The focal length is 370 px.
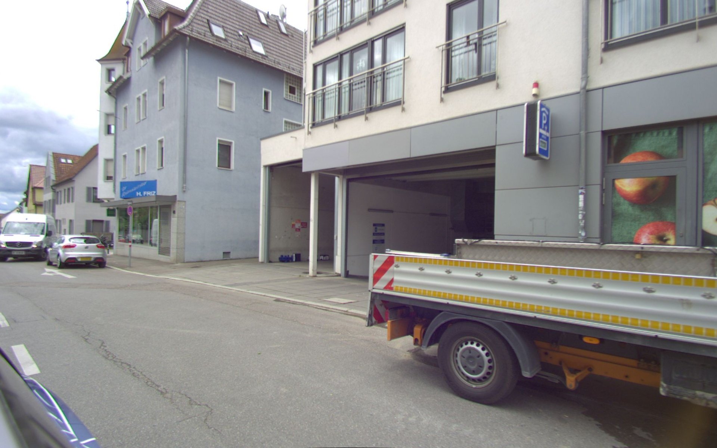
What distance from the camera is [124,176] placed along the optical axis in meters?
24.5

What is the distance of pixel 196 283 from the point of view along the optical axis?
11.6 meters

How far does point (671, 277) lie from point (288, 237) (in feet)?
56.3

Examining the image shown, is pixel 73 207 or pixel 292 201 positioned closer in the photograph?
pixel 292 201

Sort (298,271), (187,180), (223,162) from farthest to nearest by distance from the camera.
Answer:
1. (223,162)
2. (187,180)
3. (298,271)

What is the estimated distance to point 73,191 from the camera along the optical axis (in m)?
36.6

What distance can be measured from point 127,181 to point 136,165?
1.87 m

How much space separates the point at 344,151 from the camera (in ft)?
38.0

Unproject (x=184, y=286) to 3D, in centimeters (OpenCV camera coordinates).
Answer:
(-495, 184, 1096)

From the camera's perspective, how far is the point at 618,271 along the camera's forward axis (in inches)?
104

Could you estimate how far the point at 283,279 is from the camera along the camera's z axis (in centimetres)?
1260

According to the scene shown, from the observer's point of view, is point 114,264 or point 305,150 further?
point 114,264

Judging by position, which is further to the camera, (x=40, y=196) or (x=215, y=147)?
(x=40, y=196)

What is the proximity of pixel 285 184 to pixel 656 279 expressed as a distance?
17.1m

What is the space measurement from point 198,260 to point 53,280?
664cm

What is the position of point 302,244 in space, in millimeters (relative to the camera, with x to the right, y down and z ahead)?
(-2603, 1090, 19320)

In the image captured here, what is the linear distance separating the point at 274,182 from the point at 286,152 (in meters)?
2.24

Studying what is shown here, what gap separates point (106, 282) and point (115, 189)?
16565mm

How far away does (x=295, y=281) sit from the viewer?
12.1 metres

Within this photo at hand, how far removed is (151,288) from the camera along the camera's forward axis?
413 inches

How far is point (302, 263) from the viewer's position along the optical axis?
18737mm

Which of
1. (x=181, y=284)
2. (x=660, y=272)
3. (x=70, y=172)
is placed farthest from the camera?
(x=70, y=172)

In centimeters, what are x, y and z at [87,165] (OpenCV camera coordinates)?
(-2601, -544, 3646)
